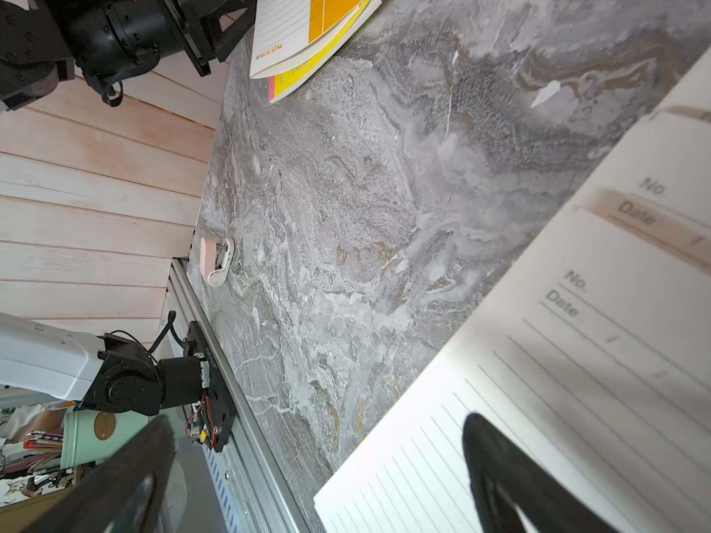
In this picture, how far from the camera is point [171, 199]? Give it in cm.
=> 56.3 cm
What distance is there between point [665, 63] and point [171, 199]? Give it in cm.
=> 65.9 cm
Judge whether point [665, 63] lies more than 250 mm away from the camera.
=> no
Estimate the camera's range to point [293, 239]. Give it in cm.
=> 30.2 cm
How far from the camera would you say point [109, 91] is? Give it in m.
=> 0.285 m
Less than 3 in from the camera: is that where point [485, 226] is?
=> no
